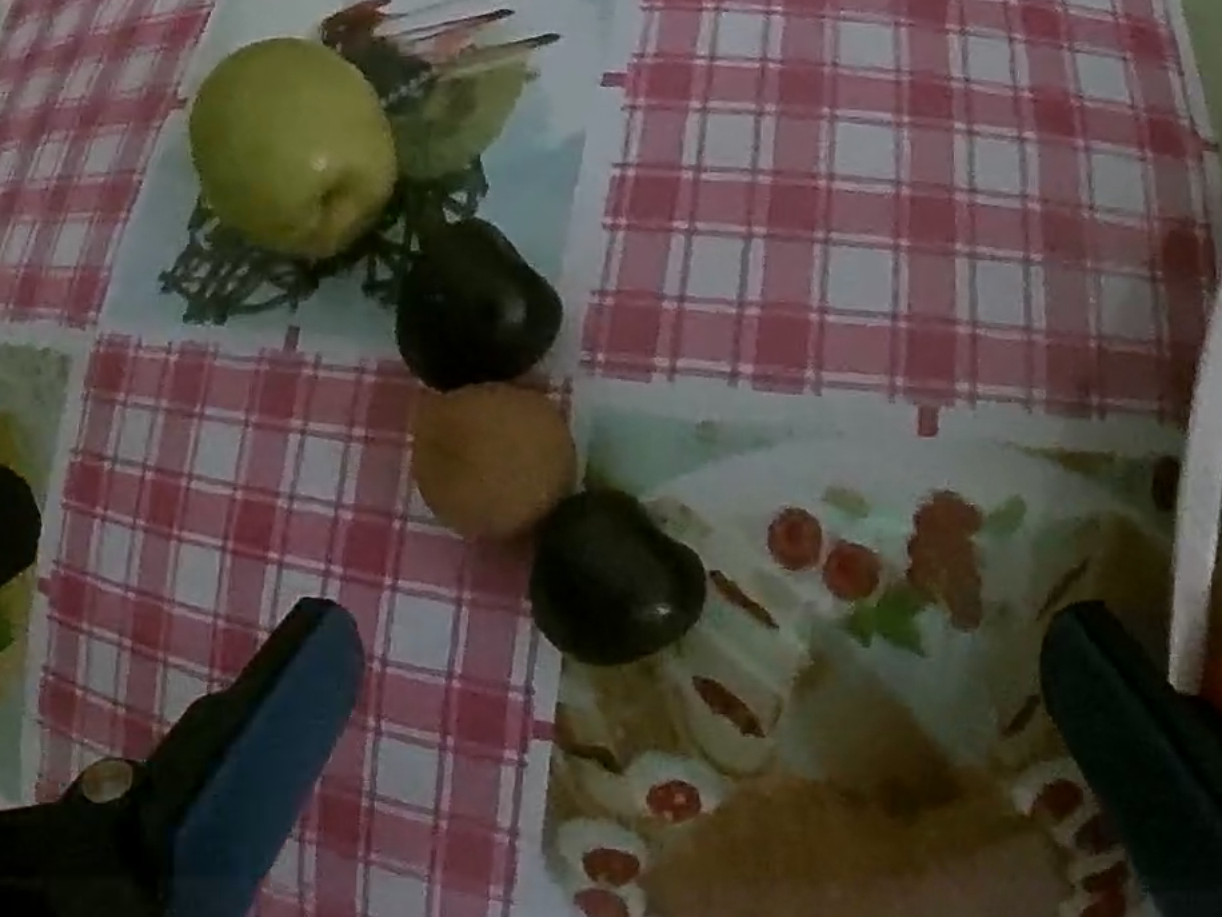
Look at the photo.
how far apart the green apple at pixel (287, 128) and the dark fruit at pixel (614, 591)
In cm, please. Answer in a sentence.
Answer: The vector from the green apple at pixel (287, 128) to the dark fruit at pixel (614, 591) has a length of 9.6 cm.
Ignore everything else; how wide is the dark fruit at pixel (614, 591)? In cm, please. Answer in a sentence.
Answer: A gripper closing on the dark fruit at pixel (614, 591) needs an opening of about 2.6 cm.
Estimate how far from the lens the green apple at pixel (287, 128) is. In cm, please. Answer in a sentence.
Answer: The estimated depth of the green apple at pixel (287, 128) from the camera is 12.6 cm.
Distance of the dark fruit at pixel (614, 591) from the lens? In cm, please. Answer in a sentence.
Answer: The camera is separated from the dark fruit at pixel (614, 591) by 11.5 cm.
